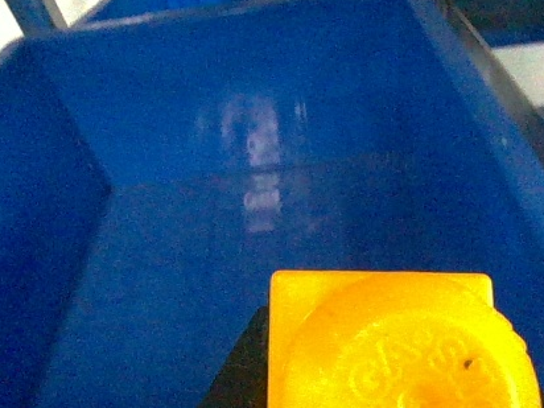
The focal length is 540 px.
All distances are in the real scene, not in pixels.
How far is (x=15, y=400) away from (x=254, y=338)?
36.3 centimetres

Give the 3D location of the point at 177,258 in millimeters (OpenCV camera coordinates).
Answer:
(-82, 48, 477)

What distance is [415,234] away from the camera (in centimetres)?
44.4

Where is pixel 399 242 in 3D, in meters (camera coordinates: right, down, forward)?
(0.107, 0.032, 0.441)

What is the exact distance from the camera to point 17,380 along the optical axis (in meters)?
0.382

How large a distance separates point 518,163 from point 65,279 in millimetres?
373

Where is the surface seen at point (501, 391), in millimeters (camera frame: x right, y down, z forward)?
(27, 22, 60)

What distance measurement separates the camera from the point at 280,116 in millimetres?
513

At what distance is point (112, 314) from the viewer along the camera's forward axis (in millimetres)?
441

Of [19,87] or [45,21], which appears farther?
[45,21]

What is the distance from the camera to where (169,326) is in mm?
422

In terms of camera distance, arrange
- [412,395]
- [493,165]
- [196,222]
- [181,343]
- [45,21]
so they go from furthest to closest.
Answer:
[45,21]
[196,222]
[181,343]
[493,165]
[412,395]

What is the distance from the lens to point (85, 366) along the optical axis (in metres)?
0.408

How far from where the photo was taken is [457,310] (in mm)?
65

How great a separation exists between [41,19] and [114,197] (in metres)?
0.462

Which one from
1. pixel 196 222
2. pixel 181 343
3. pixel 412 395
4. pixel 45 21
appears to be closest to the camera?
pixel 412 395

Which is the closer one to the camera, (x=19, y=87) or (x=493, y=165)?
(x=493, y=165)

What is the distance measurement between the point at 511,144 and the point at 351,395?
8.62 inches

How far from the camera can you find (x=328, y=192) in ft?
1.649

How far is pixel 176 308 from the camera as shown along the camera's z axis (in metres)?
0.435

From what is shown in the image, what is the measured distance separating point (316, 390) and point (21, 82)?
46.3 cm

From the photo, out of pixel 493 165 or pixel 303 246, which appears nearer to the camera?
pixel 493 165

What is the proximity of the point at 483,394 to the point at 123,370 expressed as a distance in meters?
0.378
